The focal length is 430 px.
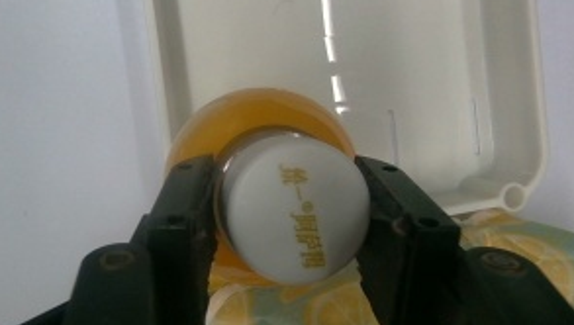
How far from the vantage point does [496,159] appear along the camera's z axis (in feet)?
0.909

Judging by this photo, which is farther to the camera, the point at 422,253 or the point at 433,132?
the point at 433,132

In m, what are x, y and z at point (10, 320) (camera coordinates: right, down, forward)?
(-0.156, 0.090, 0.223)

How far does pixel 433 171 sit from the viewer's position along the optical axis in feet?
0.901

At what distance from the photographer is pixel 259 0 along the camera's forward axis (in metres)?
0.247

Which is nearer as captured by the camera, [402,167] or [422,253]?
[422,253]

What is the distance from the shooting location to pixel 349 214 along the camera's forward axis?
0.296 feet

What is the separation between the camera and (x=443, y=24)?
27.2cm

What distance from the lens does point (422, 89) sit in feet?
0.889

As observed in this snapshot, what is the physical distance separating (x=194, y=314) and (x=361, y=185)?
4.3 centimetres

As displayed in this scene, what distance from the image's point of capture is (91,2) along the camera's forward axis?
8.88 inches

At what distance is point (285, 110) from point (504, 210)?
0.172m

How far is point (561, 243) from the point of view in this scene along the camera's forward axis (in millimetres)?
228

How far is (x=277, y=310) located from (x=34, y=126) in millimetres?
164

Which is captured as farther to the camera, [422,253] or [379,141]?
[379,141]

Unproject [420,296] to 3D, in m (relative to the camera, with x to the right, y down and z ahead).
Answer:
(0.024, 0.025, 0.080)

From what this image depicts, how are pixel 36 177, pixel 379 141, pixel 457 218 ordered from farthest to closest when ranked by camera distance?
pixel 379 141
pixel 457 218
pixel 36 177

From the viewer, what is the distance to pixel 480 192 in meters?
0.257

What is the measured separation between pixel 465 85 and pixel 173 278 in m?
0.251

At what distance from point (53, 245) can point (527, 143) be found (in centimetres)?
27.6

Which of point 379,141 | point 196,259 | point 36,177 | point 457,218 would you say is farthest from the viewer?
point 379,141

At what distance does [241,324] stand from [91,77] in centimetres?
15.4

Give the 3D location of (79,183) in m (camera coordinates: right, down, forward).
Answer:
(-0.117, 0.012, 0.228)
